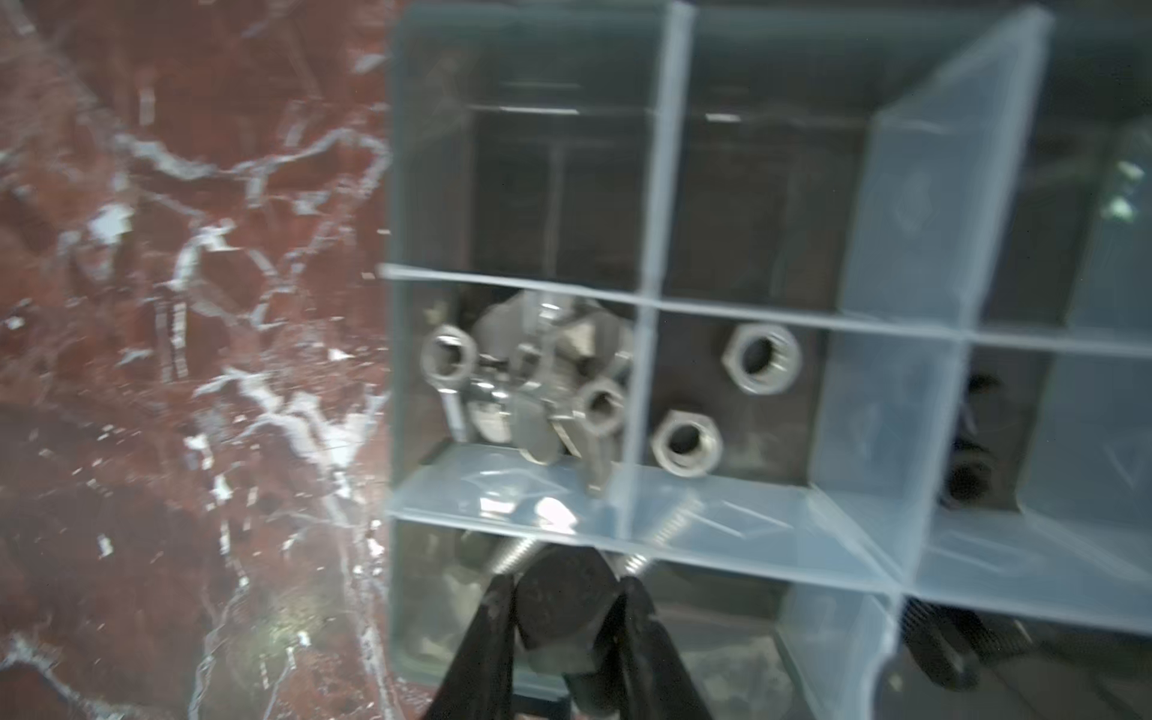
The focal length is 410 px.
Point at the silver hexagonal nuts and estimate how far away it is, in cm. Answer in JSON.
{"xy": [761, 360], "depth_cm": 15.0}
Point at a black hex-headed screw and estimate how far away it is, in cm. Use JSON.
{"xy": [561, 624], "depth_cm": 8.1}
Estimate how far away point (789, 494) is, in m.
0.153
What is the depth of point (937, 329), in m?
0.095
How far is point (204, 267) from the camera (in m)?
0.181
